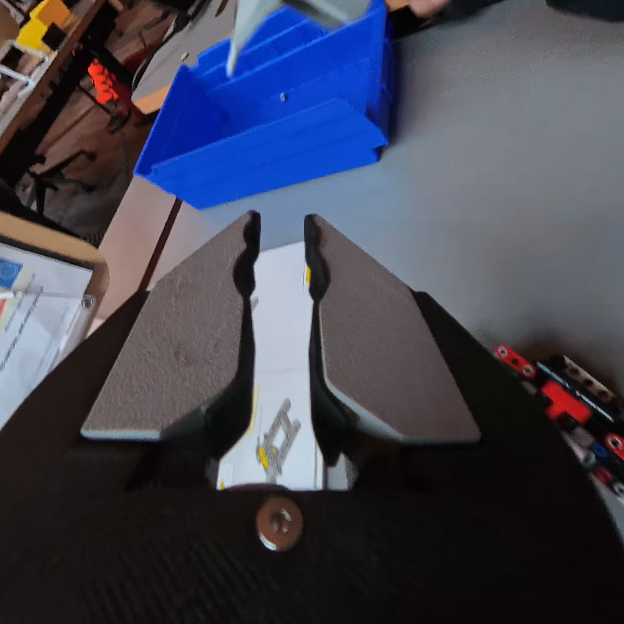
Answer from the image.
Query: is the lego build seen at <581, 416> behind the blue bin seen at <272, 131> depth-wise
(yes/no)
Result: No
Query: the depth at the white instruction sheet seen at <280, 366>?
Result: 356 mm, roughly.
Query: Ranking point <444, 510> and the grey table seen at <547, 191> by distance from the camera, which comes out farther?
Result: That's the grey table seen at <547, 191>.
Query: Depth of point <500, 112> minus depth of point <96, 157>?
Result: Roughly -2217 mm.
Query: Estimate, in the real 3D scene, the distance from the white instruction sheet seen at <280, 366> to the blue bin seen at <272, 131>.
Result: About 221 mm apart.
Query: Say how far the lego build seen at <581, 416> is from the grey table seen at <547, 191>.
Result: 171 mm
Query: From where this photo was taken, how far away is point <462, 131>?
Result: Somewhere near 358 mm.
